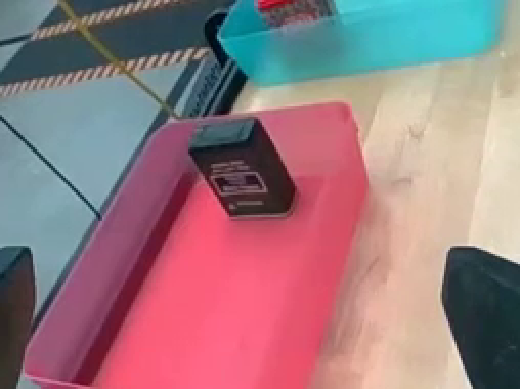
If only the right half of the picture were blacked out, would the pink tray seen at <175, 347> be mostly blacked out too?
1. no 2. yes
1.

To keep a napkin apart from the pink tray seen at <175, 347>, which side of the photo, right or left, should it be placed on?
1. right 2. left
1.

